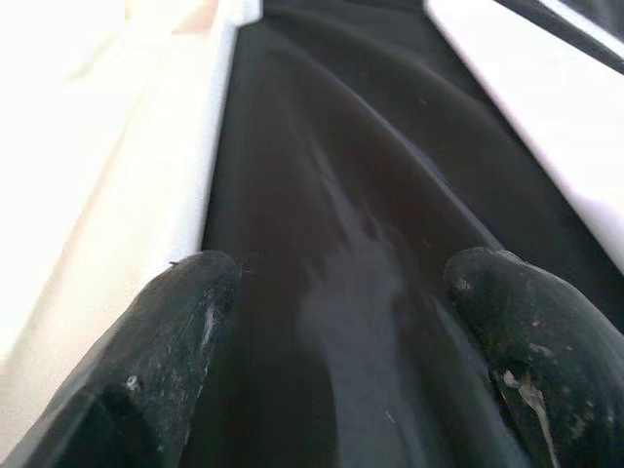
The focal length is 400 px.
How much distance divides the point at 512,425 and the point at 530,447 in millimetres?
22

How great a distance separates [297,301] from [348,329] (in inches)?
0.67

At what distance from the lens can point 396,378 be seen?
0.349 feet

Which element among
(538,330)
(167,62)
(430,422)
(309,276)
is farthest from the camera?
(167,62)

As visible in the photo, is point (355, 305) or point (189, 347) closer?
point (189, 347)

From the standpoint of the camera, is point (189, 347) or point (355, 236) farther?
point (355, 236)

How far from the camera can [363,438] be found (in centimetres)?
9.7

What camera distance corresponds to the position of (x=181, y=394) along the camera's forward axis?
0.065 m

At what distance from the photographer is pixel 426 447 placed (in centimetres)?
9.4

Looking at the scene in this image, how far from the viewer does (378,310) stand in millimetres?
120

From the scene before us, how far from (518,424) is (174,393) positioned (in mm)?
58

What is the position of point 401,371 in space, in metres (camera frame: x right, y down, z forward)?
(0.024, 0.039, 0.107)

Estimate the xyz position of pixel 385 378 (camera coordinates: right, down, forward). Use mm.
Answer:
(19, 41, 107)

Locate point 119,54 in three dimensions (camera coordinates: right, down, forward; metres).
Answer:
(-0.129, -0.116, 0.261)

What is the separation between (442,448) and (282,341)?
0.155 feet

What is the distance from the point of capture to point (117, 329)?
0.209 ft

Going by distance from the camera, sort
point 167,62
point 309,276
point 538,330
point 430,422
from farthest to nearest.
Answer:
point 167,62 → point 309,276 → point 430,422 → point 538,330

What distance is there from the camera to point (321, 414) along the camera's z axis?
0.329ft

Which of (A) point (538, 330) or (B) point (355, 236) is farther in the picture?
(B) point (355, 236)

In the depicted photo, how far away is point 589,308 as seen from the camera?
6.5 cm

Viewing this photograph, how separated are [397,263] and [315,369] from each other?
0.144 feet

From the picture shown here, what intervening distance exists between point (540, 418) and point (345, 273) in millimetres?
81

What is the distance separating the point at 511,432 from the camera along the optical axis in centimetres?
8.4
